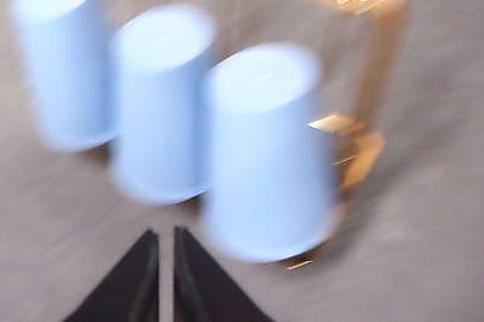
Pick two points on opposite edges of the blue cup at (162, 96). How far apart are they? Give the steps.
Real size ≈ 12.7 cm
Edge pixels: (161, 203), (164, 5)
Size in the image = √((164 - 161)² + (203 - 5)²) = 198 px
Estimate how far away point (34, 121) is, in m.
0.497
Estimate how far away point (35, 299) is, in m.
0.384
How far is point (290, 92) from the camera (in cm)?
28.7
